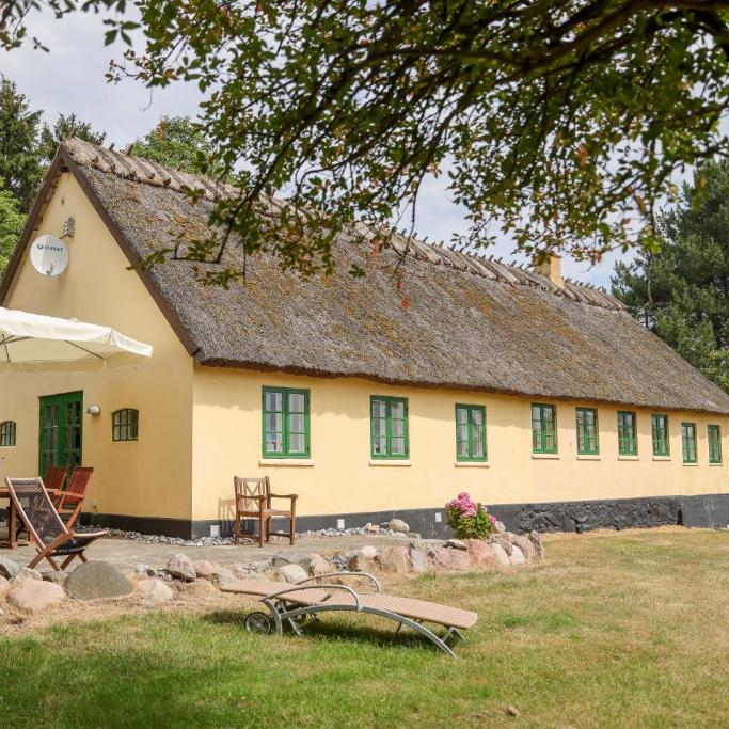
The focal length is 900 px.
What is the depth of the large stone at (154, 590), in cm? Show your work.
Endpoints: (135, 590), (173, 590)
True size ~ 29.7 cm
Apparent size = 173 - 135 = 38 px
Depth = focal length * true size / apparent size = 900 * 29.7 / 38 = 703.4 cm
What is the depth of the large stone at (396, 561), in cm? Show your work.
Endpoints: (378, 560), (410, 560)
True size ~ 32.4 cm
Apparent size = 410 - 378 = 32 px
Depth = focal length * true size / apparent size = 900 * 32.4 / 32 = 911.2 cm
